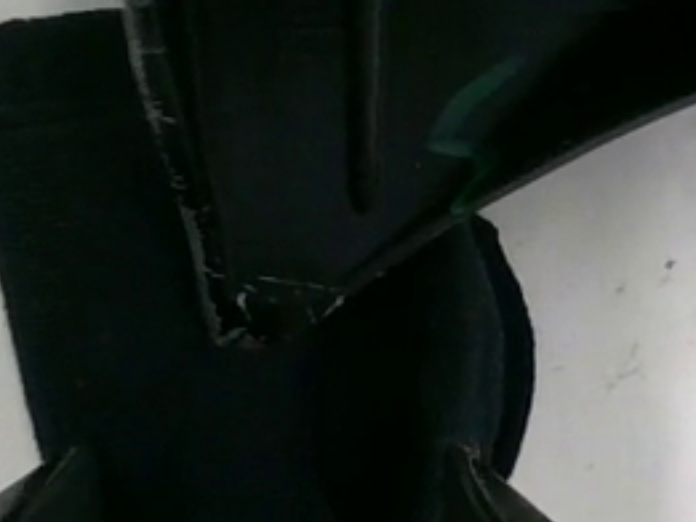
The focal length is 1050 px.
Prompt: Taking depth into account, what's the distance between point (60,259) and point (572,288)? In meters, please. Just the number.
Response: 0.091

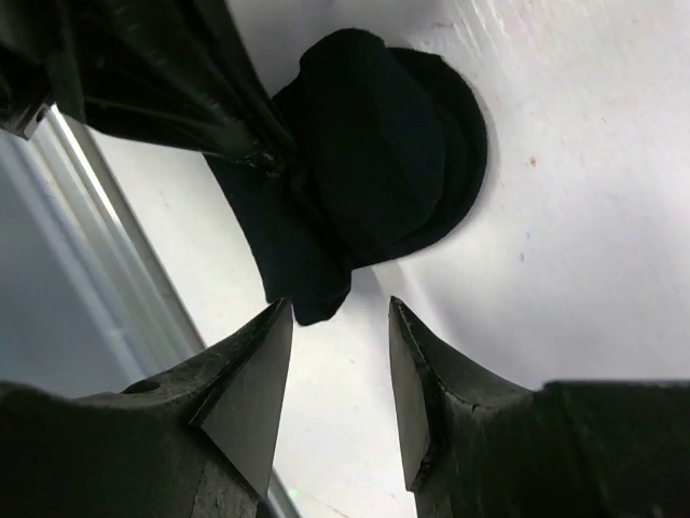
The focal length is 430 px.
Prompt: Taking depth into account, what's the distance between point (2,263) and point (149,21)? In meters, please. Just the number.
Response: 0.376

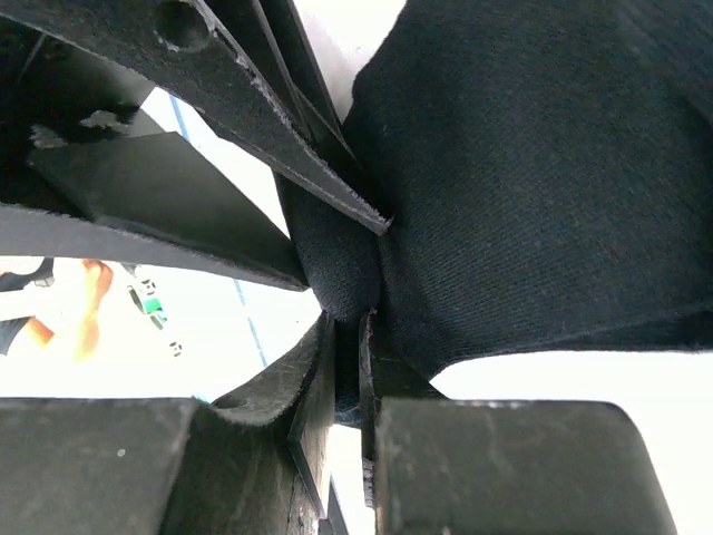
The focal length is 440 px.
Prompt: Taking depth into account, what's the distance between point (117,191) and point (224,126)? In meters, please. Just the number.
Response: 0.035

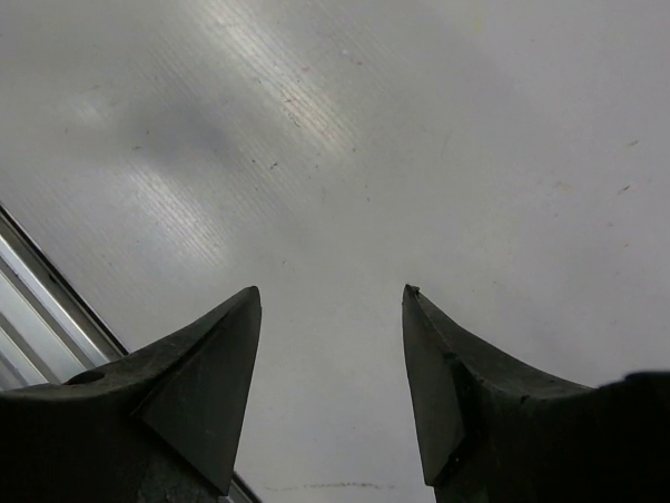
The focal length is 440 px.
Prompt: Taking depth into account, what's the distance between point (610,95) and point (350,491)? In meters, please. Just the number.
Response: 0.367

